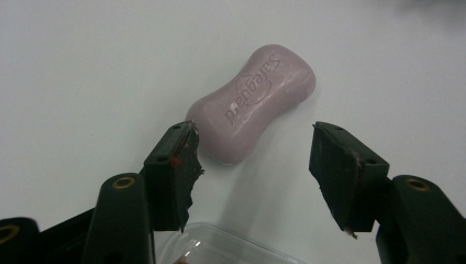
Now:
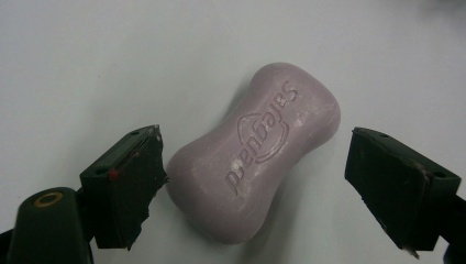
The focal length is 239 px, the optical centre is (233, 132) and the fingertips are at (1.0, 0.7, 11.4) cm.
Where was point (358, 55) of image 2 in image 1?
[340, 42]
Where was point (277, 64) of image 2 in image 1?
[269, 44]
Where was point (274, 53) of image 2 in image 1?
[272, 38]
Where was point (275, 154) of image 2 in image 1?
[260, 101]
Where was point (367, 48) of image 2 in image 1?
[348, 37]
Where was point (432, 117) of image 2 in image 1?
[397, 89]
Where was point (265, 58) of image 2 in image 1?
[264, 42]
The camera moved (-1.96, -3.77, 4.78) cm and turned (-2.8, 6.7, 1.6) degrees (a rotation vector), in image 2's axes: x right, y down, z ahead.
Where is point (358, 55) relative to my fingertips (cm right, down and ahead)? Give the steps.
In image 1: (340, 42)
Lens distortion: small
With the camera's turn undone = (340, 42) rotated by (2.8, -6.7, -1.6) degrees = (307, 30)
Parallax in x = 307 - 358 = -51 px
Pixels from centre = 307 - 233 = 74 px
Depth = (focal length * move right - pixels from centre * move ahead) / parallax = (239 * (-1.96) - 74 * 4.78) / (-51) = (-468.44 - 353.72) / (-51) = -822.16 / (-51) = 16.1 cm
Right of the camera = (x - centre x) * depth / focal length = (358 - 233) * 16.1 / 239 = 8.4 cm
Down from the camera = (y - centre y) * depth / focal length = (55 - 132) * 16.1 / 239 = -5.2 cm
From the fingertips = (right, down, depth) - fingertips = (8.4, -5.2, 16.1) - (1.0, 0.7, 11.4) = (7.4, -5.9, 4.7) cm
Is that point where the fingertips would close? no
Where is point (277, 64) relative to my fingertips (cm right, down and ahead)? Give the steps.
In image 1: (269, 44)
Lens distortion: small
With the camera's turn undone = (269, 44) rotated by (2.8, -6.7, -1.6) degrees = (239, 31)
Parallax in x = 239 - 277 = -38 px
Pixels from centre = 239 - 233 = 6 px
Depth = (focal length * move right - pixels from centre * move ahead) / parallax = (239 * (-1.96) - 6 * 4.78) / (-38) = (-468.44 - 28.68) / (-38) = -497.12 / (-38) = 13.1 cm
Right of the camera = (x - centre x) * depth / focal length = (277 - 233) * 13.1 / 239 = 2.4 cm
Down from the camera = (y - centre y) * depth / focal length = (64 - 132) * 13.1 / 239 = -3.7 cm
From the fingertips = (right, down, depth) - fingertips = (2.4, -3.7, 13.1) - (1.0, 0.7, 11.4) = (1.4, -4.4, 1.7) cm
Is that point where the fingertips would close? no
